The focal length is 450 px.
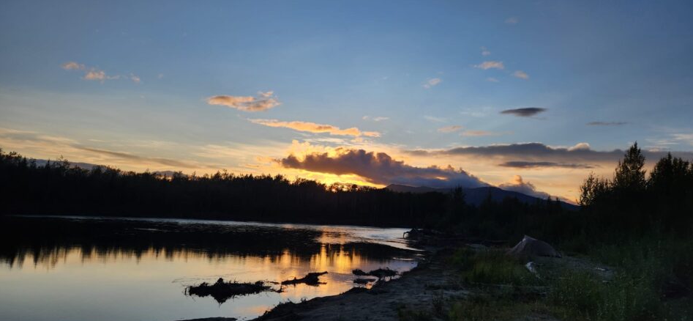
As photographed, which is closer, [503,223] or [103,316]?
[103,316]

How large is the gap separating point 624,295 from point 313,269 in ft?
75.8

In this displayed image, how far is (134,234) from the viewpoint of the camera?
5084 centimetres

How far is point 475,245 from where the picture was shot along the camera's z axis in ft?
165

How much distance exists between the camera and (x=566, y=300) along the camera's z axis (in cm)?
1249

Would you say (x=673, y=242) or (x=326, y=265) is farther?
(x=326, y=265)

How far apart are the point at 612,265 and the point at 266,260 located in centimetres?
2230

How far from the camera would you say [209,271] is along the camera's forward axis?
26770mm

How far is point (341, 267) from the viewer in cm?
3121

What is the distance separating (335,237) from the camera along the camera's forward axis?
66.0m

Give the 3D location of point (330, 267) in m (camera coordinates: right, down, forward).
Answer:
(-1.11, 7.43, 30.96)

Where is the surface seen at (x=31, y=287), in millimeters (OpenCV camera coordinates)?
(-14115, 5705, 20185)

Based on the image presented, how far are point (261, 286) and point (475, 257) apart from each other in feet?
41.4

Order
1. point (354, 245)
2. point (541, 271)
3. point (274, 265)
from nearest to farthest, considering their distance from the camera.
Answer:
point (541, 271)
point (274, 265)
point (354, 245)

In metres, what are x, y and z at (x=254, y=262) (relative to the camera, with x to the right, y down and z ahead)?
(-6.63, 7.30, 32.21)

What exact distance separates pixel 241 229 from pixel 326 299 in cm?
5661

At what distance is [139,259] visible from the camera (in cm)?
3051

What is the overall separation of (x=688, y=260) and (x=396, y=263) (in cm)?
2148

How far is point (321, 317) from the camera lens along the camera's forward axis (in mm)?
13150

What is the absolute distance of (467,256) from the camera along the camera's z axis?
29405mm

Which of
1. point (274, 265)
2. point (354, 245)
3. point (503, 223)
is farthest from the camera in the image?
point (503, 223)

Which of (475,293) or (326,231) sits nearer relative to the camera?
(475,293)

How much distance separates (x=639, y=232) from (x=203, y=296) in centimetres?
2654
